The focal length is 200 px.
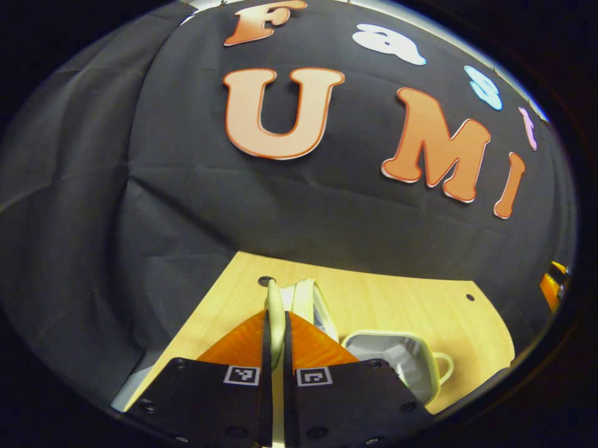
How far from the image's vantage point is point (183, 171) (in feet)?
1.76

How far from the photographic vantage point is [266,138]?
48.0 cm

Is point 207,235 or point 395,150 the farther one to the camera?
point 207,235

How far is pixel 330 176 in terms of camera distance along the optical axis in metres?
0.53

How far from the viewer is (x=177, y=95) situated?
0.40 meters

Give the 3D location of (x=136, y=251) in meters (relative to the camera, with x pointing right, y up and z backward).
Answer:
(-0.592, -0.114, -0.544)

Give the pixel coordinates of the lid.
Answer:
(311, 302)

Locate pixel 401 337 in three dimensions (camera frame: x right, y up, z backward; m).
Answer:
(0.249, -0.295, -0.348)

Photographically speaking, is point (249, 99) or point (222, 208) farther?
point (222, 208)

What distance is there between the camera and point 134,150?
0.47m

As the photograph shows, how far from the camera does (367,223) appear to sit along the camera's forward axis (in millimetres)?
599

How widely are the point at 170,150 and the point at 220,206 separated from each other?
0.28m

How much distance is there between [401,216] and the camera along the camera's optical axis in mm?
573

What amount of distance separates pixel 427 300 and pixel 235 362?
756 millimetres

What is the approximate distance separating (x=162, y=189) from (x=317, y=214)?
0.52 metres

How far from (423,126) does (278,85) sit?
410mm

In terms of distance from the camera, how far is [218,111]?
1.439 ft

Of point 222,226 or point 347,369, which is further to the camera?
point 222,226
